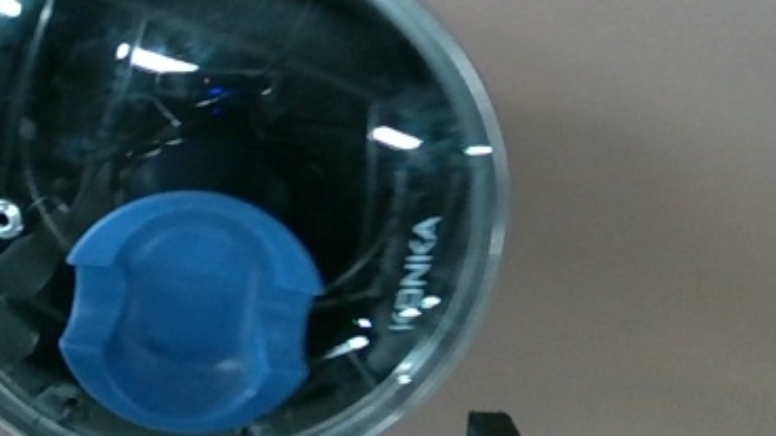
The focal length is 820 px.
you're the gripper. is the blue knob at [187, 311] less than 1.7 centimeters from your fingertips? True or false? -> false
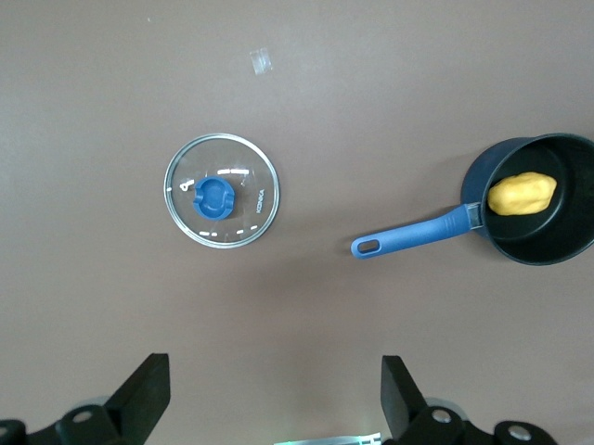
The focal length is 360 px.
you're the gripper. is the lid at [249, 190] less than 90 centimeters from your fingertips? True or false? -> true
